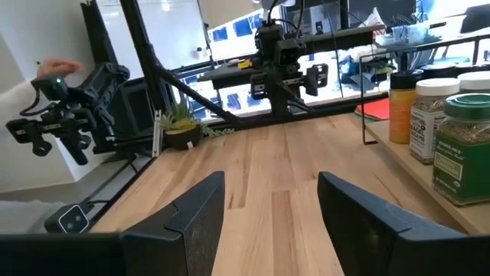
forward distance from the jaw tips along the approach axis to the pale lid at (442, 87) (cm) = 21.2
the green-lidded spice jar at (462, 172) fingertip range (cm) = 24.6
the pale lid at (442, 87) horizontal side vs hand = right
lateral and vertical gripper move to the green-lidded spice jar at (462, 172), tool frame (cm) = right 20.3, down 6.2
